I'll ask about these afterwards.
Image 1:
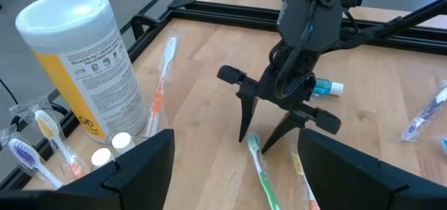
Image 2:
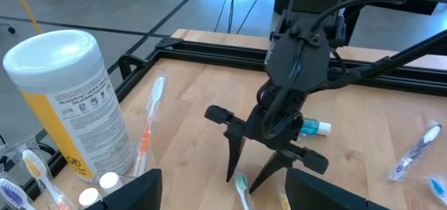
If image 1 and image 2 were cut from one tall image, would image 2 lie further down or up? Up
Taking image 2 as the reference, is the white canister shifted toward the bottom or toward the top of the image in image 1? Toward the top
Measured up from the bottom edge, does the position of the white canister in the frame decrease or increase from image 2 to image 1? Increase
